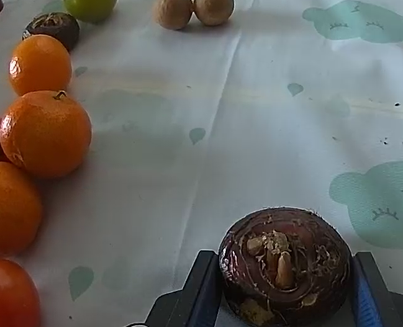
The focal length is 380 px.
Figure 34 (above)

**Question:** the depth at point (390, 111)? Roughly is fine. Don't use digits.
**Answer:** fifteen centimetres

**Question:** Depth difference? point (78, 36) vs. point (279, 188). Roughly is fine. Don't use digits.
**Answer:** nine centimetres

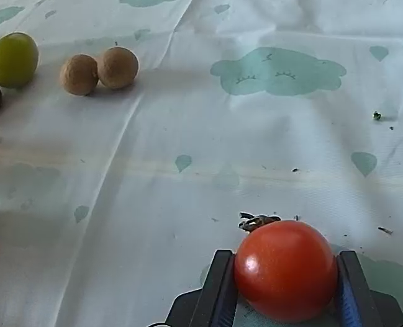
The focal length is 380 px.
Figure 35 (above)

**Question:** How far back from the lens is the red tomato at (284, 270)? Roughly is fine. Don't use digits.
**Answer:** ten centimetres

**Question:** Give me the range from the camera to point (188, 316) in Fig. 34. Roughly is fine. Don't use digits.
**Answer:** eight centimetres

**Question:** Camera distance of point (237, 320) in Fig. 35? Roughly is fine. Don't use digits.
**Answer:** twelve centimetres

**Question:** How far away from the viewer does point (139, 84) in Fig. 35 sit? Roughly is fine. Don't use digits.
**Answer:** twenty-one centimetres

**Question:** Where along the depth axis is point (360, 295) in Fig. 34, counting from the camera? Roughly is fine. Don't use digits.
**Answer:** nine centimetres

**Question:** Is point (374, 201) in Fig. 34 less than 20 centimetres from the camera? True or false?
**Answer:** true

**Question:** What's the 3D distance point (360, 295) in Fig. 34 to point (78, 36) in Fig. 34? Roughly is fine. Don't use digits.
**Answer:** twenty-two centimetres

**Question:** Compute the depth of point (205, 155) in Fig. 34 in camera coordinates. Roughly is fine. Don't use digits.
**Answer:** fifteen centimetres

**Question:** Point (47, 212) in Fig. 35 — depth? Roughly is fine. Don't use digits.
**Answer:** sixteen centimetres

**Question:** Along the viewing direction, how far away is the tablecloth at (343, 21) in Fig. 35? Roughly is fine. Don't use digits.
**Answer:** twenty-two centimetres

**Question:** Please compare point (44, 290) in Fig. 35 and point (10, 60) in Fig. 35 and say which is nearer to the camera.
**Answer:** point (44, 290) in Fig. 35

